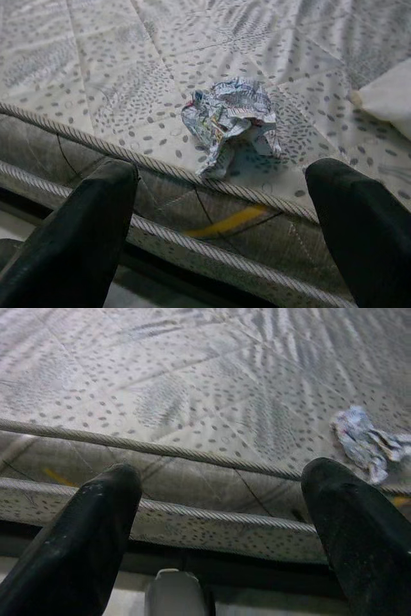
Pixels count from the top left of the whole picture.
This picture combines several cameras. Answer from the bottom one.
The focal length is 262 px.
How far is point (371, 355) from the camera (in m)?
0.487
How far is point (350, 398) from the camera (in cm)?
39.1
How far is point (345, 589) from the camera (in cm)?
7.4
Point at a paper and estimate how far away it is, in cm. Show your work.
Pixel: (366, 442)
Opposite edges: (345, 410), (394, 463)
Size in pixels = √((394 - 345)² + (463 - 410)²) = 72 px
Actual size ≈ 9.0 cm
Depth = focal length × actual size / size in pixels = 262 × 9.0 / 72 = 32.8 cm
